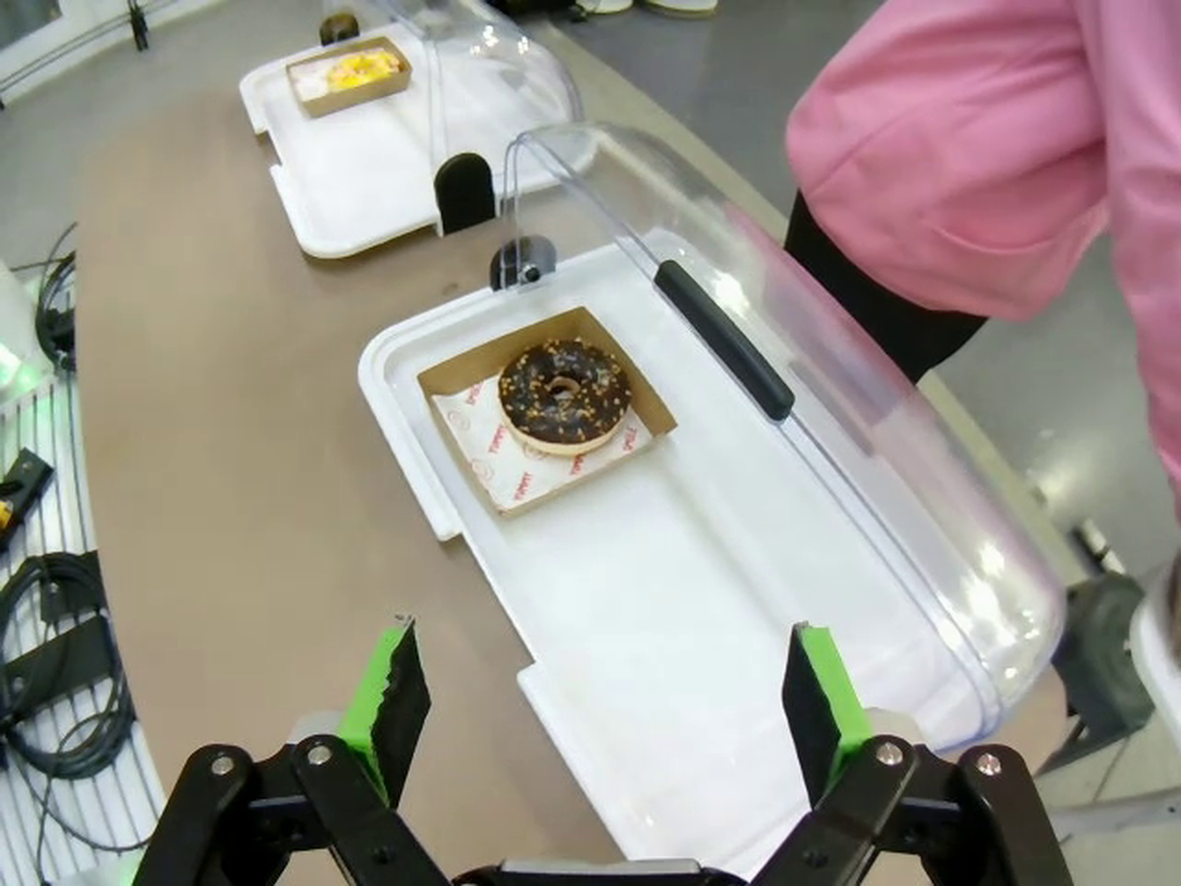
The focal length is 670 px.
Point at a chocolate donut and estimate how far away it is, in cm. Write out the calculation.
Position in the image: (563, 392)
Edge pixels: (506, 367), (619, 424)
Size in pixels = √((619 − 506)² + (424 − 367)²) = 127 px
Physical size ≈ 9.4 cm
Distance = focal length × physical size / size in pixels = 670 × 9.4 / 127 = 49.6 cm
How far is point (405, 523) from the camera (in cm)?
45.0
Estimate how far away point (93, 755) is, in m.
0.453
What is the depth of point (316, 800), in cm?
8.0
